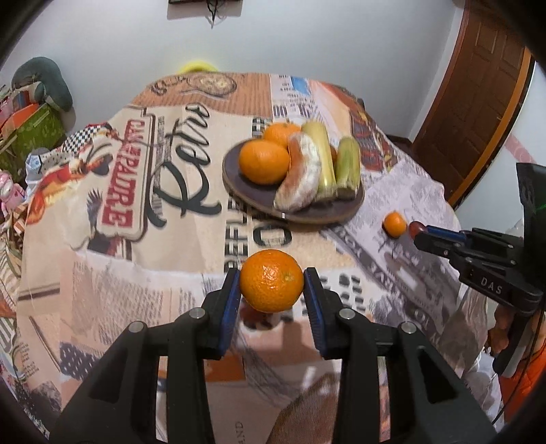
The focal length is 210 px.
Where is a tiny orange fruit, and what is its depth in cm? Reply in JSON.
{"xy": [272, 276], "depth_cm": 10.7}
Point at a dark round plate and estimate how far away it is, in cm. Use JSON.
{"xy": [260, 196], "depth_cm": 24.5}
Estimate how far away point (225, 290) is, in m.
0.094
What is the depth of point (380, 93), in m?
1.371
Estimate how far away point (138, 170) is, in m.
0.243
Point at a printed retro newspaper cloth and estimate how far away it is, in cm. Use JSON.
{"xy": [143, 198], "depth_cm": 22.3}
